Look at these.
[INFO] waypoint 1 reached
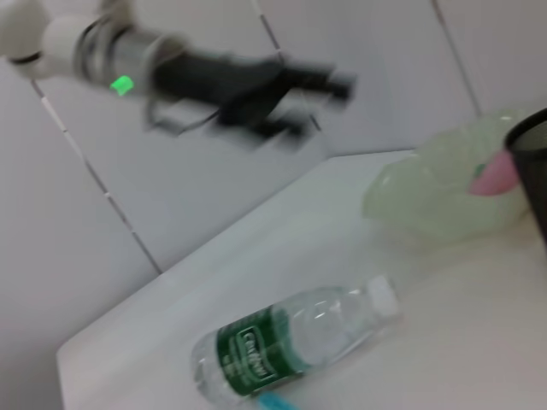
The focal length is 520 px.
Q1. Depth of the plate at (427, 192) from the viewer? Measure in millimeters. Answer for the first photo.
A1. 588 millimetres

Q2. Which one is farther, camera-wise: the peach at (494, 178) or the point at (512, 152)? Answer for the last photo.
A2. the peach at (494, 178)

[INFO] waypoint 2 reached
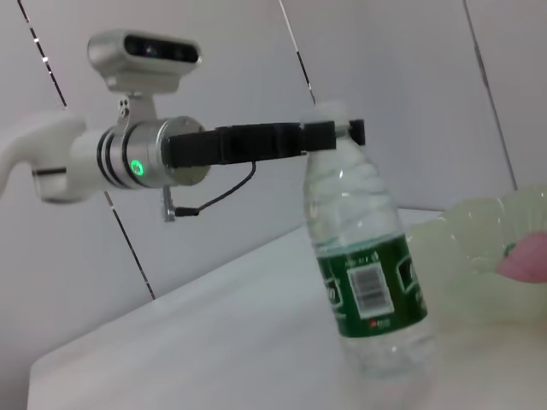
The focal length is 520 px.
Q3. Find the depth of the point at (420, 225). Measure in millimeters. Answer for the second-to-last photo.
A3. 487 millimetres

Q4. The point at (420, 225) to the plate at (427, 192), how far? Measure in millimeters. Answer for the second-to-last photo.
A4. 112 millimetres

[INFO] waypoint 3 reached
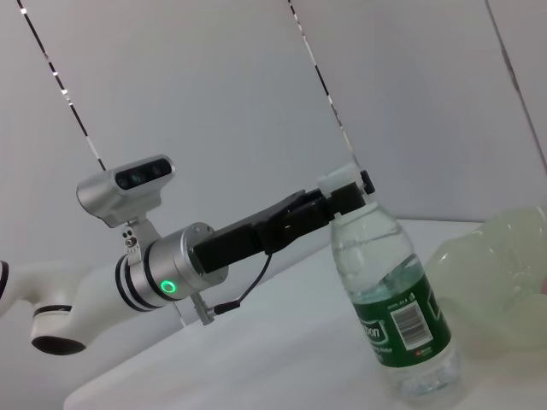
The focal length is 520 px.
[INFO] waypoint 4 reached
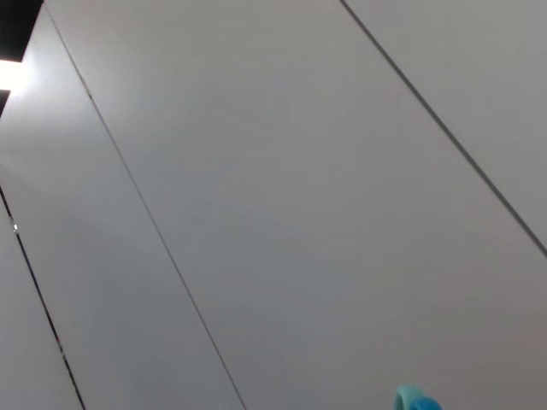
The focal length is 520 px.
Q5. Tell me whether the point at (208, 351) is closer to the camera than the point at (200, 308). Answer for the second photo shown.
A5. yep

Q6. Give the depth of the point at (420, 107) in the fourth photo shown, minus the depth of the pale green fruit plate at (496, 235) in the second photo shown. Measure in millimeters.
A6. -90 millimetres

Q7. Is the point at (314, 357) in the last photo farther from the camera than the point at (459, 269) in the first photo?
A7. yep

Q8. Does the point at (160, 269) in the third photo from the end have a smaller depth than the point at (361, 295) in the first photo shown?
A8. nope

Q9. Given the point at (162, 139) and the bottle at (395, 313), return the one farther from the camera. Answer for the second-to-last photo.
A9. the point at (162, 139)

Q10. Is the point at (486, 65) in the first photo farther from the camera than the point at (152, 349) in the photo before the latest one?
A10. nope

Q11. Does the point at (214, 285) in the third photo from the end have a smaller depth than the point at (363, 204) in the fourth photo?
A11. nope

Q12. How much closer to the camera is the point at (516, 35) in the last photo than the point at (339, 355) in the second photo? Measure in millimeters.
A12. 80 millimetres

